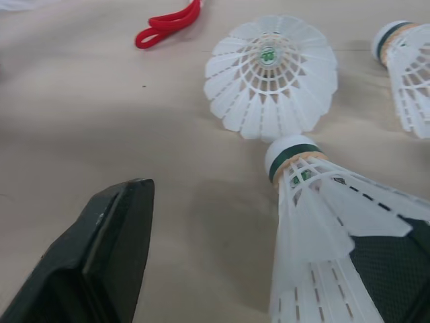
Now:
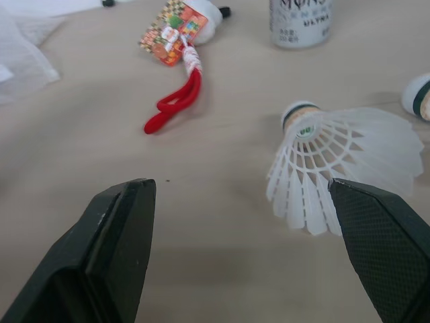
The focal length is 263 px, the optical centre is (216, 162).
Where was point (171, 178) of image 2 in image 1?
[148, 86]
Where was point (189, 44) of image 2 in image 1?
out of view
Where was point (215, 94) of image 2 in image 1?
[209, 23]
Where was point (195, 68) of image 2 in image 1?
out of view
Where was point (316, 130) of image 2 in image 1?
[283, 62]
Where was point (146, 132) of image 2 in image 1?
[137, 46]
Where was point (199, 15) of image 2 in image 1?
out of view
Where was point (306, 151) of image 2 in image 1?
[266, 76]
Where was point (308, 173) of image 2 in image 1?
[259, 94]
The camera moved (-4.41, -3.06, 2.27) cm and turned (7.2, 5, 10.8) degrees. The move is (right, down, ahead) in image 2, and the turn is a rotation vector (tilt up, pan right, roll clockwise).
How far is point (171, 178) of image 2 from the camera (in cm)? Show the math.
Same point in image 1: (148, 86)
Lens distortion: small
Corrected for the turn = (148, 86) rotated by (-7.2, -5, -10.8) degrees = (115, 135)
Disparity in x = 115 - 171 = -56 px
Pixels from centre = 115 - 216 = -101 px
Depth = (focal length × move right - pixels from centre × move ahead) / disparity = (263 × (-4.41) - (-101) × 2.27) / (-56) = (-1159.83 - (-229.27)) / (-56) = -930.56 / (-56) = 16.6 cm
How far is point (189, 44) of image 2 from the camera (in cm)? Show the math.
Same point in image 1: out of view, so can't triangulate
Depth ≈ 25.7 cm
